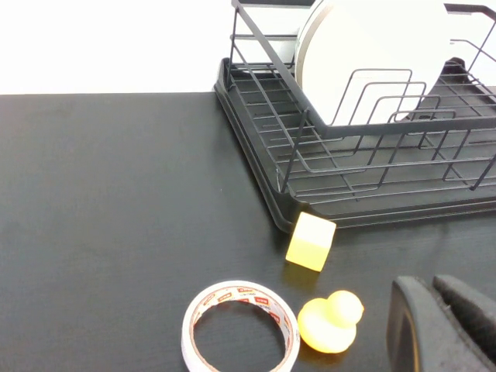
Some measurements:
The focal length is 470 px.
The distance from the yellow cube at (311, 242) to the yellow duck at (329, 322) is 81 millimetres.
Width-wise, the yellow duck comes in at 53 millimetres.
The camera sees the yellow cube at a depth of 440 millimetres.
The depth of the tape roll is 401 millimetres.
